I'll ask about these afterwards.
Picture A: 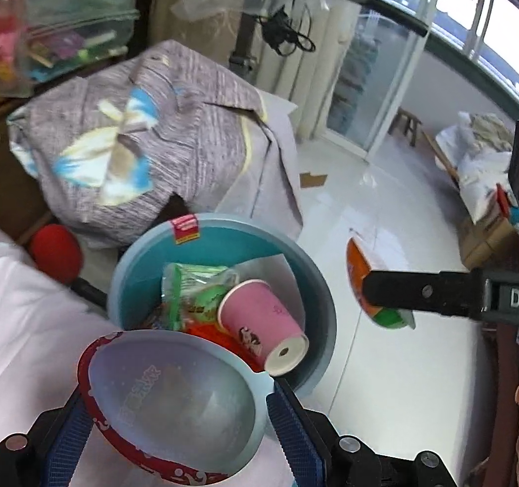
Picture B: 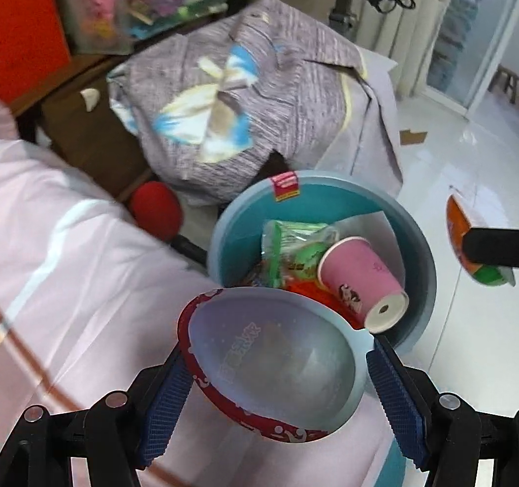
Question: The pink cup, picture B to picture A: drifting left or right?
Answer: left

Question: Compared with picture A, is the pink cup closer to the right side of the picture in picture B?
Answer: yes

